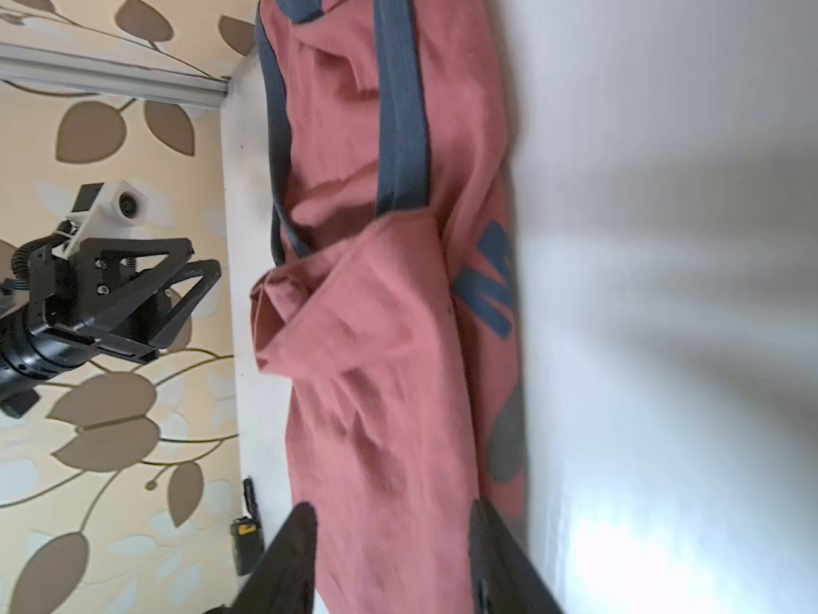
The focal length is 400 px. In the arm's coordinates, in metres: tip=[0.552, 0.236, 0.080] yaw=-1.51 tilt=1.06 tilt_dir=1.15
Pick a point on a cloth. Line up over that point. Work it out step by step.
Cloth: at (383, 303)
Spot straight below the gripper: (556, 455)
Error right in the picture: about -0.050 m
Error up in the picture: about 0.044 m
Picture right, in the arm's axes = (cos(yaw), sin(yaw)) = (cos(-1.51), sin(-1.51)) = (0.061, -0.998)
Picture up, in the arm's axes = (-sin(yaw), cos(yaw)) = (0.998, 0.061)
Move = error right * picture right + error up * picture up = -0.050 * (0.061, -0.998) + 0.044 * (0.998, 0.061) = (0.041, 0.053) m
Target = tip + move = (0.552, 0.236) + (0.041, 0.053) = (0.593, 0.289) m
Distance to move = sqrt(0.041^2 + 0.053^2) = 0.067 m
Lined up before the move (within 0.02 m)? 0.067 >= 0.02, so no
